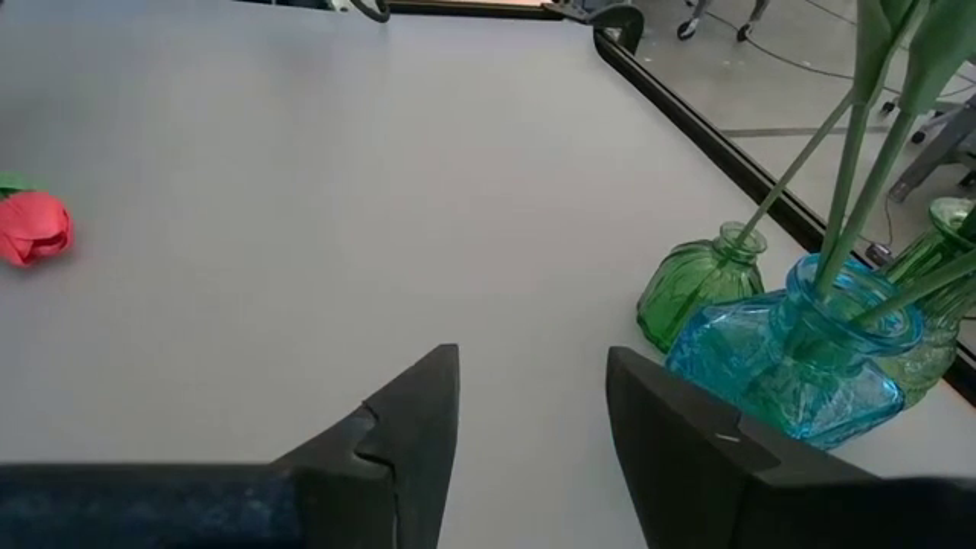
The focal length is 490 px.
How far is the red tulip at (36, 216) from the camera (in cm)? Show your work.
Real size ≈ 3.9 cm
Endpoints: (36, 191), (36, 260)
Size in the image = 260 − 191 = 69 px
Distance from the camera = focal length × real size ÷ size in the image = 490 × 3.9 ÷ 69 = 27.7 cm
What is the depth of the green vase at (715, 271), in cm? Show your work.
Real size ≈ 8.7 cm
Endpoints: (637, 320), (764, 241)
Size in the image = √((764 − 637)² + (320 − 241)²) = 150 px
Distance from the camera = focal length × real size ÷ size in the image = 490 × 8.7 ÷ 150 = 28.4 cm
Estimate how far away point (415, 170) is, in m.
0.39
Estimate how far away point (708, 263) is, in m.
0.28
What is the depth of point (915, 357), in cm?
23.7
